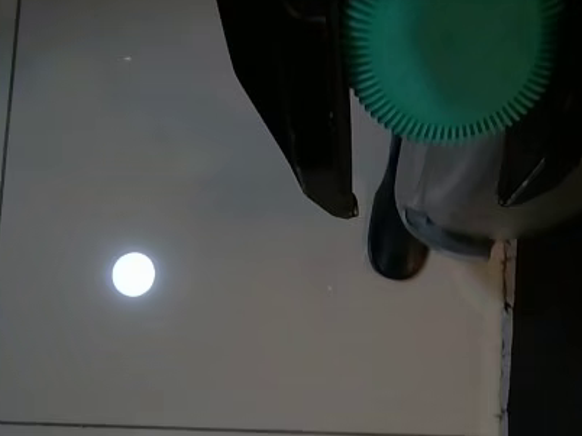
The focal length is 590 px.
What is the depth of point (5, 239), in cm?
60.5
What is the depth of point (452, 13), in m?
0.08
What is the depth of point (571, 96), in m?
0.08
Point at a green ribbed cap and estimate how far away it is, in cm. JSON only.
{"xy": [452, 26], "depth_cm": 7.7}
